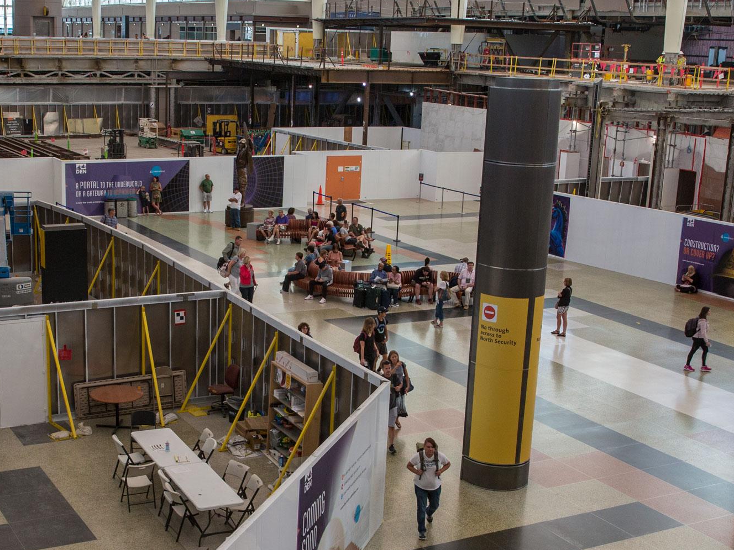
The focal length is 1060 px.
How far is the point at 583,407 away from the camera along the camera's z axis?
60.7 ft

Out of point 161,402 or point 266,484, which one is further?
point 161,402

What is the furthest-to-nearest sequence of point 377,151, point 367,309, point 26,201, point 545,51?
1. point 545,51
2. point 377,151
3. point 26,201
4. point 367,309

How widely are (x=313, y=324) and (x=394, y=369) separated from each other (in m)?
7.62

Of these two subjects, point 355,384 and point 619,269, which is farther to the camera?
point 619,269

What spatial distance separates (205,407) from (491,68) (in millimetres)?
39884

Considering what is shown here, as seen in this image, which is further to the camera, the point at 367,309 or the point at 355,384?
the point at 367,309

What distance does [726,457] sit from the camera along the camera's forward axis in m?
16.4

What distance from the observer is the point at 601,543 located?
516 inches

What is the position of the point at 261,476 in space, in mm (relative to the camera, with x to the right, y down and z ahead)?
(-1526, 2902, 14964)

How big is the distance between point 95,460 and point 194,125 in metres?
52.4

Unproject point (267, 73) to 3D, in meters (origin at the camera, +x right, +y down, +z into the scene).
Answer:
(-5.92, -11.72, 62.87)

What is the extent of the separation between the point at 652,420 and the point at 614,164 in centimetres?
3101

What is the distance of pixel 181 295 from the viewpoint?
17.7 meters

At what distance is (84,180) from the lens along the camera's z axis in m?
35.3

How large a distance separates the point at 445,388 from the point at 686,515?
596 cm

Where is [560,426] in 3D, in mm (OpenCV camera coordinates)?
(3155, 2507, 17460)

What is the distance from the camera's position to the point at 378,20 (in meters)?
49.2

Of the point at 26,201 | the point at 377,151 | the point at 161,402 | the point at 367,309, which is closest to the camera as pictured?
the point at 161,402

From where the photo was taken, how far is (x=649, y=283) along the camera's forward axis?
29701 millimetres

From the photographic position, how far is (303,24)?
67.8 metres

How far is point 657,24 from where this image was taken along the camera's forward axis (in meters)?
57.7

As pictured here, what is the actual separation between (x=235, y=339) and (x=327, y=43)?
46.9 metres
